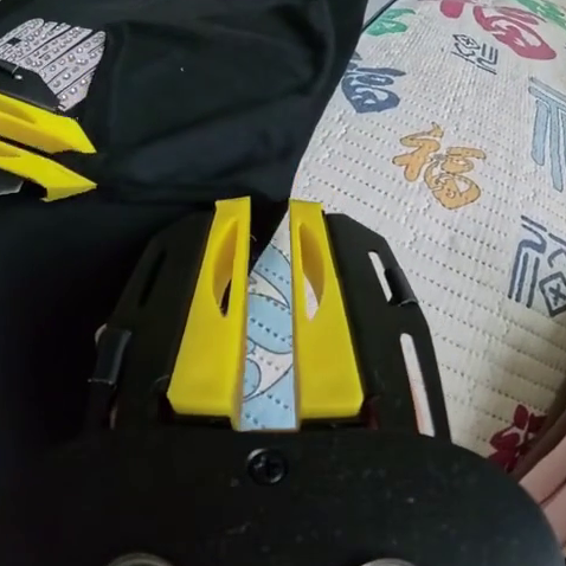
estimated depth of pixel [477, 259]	170 millimetres
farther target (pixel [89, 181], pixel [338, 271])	pixel [89, 181]
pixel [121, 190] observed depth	174 millimetres
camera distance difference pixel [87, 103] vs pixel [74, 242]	32 millimetres
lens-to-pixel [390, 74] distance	226 millimetres
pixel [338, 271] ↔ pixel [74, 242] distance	153 millimetres
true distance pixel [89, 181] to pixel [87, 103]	83 millimetres
